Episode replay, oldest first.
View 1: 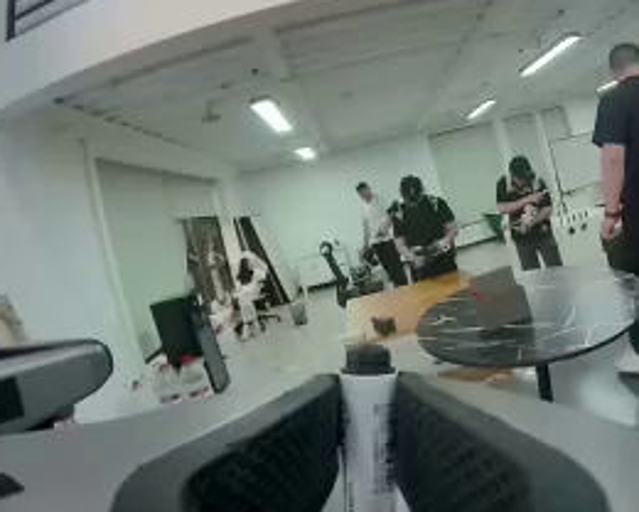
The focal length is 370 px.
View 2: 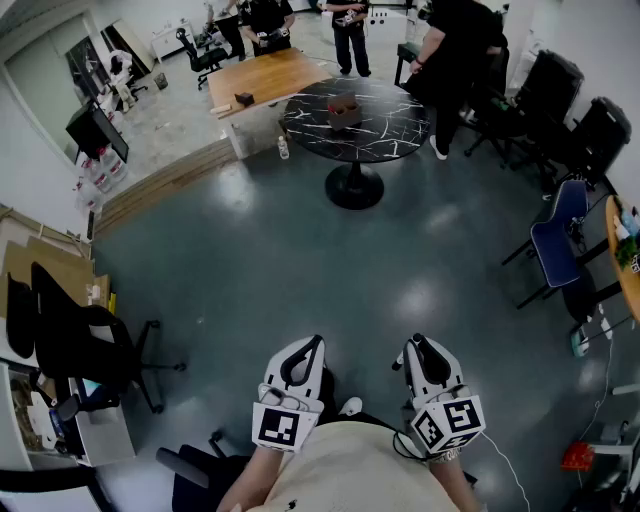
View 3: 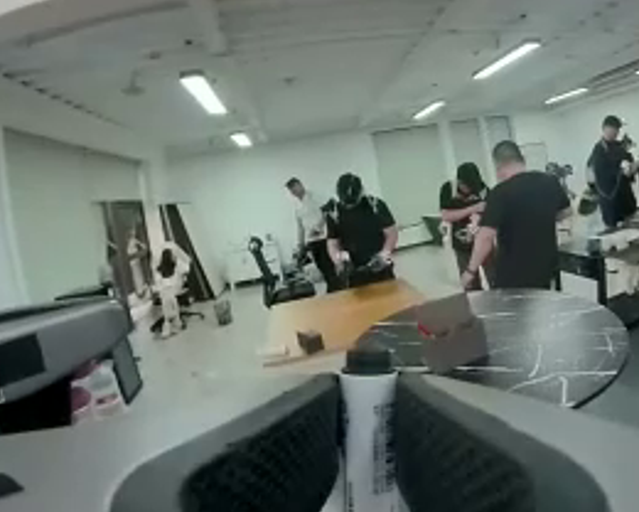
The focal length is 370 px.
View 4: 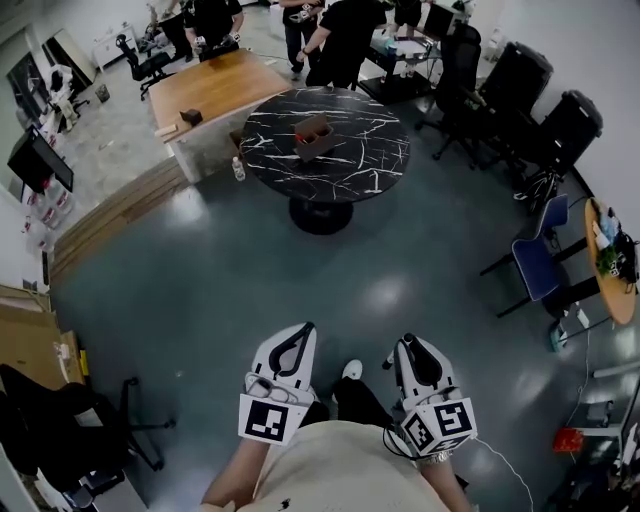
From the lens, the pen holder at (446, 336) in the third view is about 0.95 metres away.
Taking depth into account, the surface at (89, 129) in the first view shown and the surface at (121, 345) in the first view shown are 2.12 metres apart.
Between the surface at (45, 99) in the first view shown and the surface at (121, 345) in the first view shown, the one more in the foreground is the surface at (45, 99) in the first view shown.
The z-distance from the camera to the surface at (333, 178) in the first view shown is 6.13 metres.
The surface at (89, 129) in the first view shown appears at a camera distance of 3.33 metres.
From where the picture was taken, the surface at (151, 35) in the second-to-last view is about 2.44 metres away.
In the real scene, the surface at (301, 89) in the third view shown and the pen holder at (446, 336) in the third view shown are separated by 4.41 metres, point to point.
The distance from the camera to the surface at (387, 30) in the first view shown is 2.80 metres.
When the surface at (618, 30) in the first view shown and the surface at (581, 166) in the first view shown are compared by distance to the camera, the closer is the surface at (618, 30) in the first view shown.
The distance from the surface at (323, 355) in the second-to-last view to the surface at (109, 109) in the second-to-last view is 4.16 metres.
